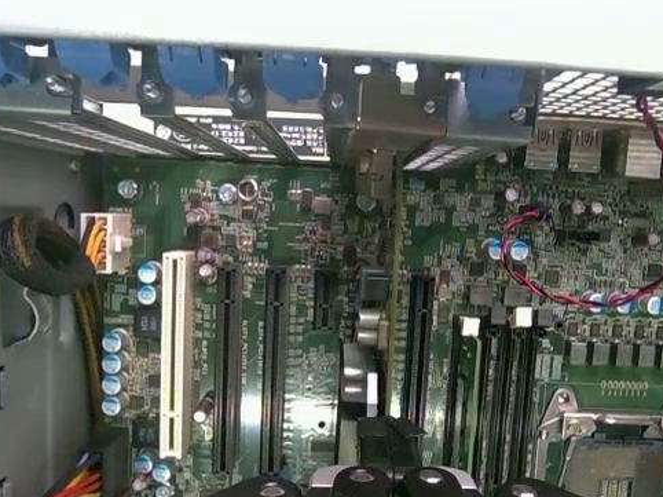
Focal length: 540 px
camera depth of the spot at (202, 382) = 24 cm
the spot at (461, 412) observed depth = 23 cm
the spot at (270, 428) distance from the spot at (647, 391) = 17 cm
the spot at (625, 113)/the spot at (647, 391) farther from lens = The spot at (647, 391)
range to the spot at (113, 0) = 8 cm
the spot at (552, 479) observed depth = 24 cm
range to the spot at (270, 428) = 24 cm
